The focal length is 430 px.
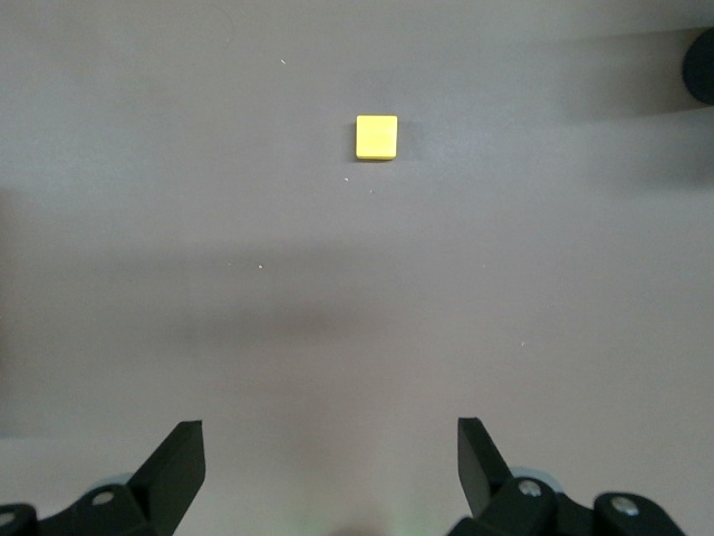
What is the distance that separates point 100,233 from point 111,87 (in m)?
0.201

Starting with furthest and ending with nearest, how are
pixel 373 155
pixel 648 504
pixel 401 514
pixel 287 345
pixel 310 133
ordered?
pixel 401 514 > pixel 287 345 > pixel 310 133 > pixel 373 155 > pixel 648 504

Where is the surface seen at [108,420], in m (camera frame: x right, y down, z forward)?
(-0.393, 0.236, 0.671)

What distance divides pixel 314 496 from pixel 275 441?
0.369 ft

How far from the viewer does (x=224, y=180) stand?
1.950ft

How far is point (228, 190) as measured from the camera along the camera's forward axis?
0.597 metres

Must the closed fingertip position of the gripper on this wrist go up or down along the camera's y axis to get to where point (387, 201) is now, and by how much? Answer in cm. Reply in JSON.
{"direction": "up", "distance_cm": 15.3}

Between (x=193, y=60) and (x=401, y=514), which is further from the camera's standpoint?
(x=401, y=514)

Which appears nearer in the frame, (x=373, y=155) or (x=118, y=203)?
(x=373, y=155)

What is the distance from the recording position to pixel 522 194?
58.4 cm

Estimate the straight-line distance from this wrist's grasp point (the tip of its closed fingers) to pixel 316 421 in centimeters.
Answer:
52.7

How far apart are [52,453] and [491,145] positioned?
0.819m

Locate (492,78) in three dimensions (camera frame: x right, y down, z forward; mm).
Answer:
(172, -248, 557)

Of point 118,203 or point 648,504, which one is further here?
point 118,203

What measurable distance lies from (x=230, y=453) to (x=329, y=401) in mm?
183

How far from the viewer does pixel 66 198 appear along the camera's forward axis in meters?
0.607

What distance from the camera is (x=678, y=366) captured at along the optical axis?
2.032 feet

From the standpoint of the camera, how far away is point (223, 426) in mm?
665

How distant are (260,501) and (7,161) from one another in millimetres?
630

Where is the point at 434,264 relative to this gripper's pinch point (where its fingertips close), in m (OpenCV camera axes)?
(0.116, -0.068, 0.443)

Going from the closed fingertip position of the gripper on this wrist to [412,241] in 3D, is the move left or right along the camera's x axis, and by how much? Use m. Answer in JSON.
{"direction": "right", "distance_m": 0.084}

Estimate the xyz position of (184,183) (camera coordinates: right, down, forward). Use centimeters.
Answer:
(-24.3, -11.9, 59.7)

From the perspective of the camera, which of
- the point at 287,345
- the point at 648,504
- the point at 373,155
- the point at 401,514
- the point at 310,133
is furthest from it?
the point at 401,514

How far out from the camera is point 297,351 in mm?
638

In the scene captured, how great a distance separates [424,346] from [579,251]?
25.3cm

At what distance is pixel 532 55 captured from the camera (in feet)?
1.804

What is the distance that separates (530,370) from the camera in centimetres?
63.0
